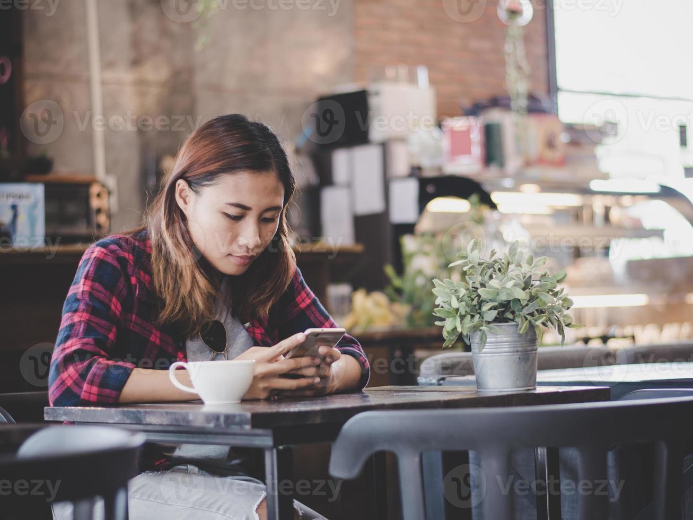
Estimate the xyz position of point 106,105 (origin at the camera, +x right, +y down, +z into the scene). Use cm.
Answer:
(-145, -93, 549)

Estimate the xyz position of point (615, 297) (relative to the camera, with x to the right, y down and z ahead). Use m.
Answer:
(1.92, 0.27, 6.43)

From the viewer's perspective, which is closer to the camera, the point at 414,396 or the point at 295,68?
the point at 414,396

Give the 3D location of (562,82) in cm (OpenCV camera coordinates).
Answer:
(185, -152, 773)

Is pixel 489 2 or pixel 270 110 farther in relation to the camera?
pixel 489 2

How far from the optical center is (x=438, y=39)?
6986 millimetres

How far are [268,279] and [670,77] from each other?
24.1 ft

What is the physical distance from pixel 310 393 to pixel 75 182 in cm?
339

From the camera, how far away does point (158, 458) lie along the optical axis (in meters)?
1.80

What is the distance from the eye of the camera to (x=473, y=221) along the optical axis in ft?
16.4

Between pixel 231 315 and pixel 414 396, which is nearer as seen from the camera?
pixel 414 396

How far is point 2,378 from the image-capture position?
3.41m

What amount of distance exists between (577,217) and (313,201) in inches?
76.9

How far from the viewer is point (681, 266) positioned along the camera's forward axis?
650 centimetres

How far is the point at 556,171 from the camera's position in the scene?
20.2 ft

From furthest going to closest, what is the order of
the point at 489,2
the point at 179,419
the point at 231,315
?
the point at 489,2 > the point at 231,315 > the point at 179,419

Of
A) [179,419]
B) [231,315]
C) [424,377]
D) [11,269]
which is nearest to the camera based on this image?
[179,419]

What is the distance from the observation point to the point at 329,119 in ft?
20.0

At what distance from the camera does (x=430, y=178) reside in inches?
217

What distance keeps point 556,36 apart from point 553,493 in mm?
6622

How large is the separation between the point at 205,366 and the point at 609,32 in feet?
24.1

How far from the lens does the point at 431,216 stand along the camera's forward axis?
221 inches

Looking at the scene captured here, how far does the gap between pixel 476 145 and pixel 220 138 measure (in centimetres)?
404
